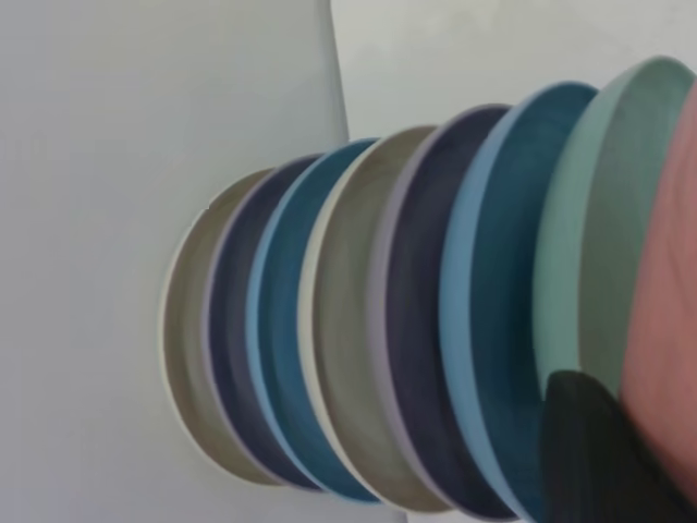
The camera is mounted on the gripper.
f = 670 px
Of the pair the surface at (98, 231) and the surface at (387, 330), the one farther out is the surface at (98, 231).
